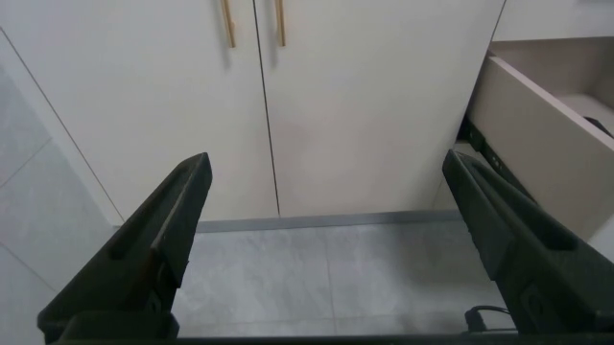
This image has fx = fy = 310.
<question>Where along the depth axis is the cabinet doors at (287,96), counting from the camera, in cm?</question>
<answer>Roughly 59.9 centimeters.</answer>
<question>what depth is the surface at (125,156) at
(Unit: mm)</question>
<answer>662 millimeters, roughly.</answer>
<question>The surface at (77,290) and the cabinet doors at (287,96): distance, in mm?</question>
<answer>563 millimeters</answer>
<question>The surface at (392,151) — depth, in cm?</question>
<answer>The surface at (392,151) sits about 71.0 centimeters away.</answer>
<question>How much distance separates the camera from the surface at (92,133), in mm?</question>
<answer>Its depth is about 615 millimeters.</answer>
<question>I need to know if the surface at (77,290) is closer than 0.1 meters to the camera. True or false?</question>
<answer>True.</answer>
